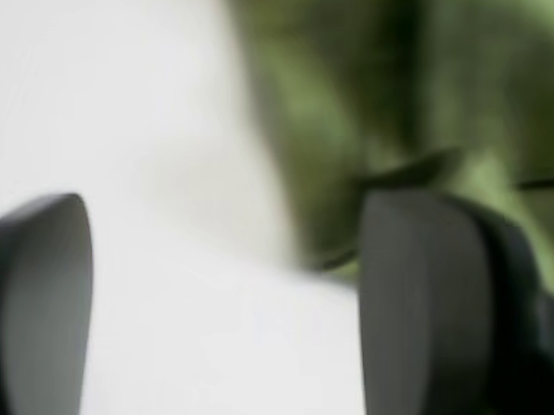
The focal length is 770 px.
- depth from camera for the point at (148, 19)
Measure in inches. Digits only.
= 8.8
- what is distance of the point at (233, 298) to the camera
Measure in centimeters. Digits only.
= 20.6
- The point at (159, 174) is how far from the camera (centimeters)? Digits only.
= 21.4
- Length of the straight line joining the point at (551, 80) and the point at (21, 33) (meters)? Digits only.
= 0.144
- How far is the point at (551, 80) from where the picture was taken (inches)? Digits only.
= 7.8
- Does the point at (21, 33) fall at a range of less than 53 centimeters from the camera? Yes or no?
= yes
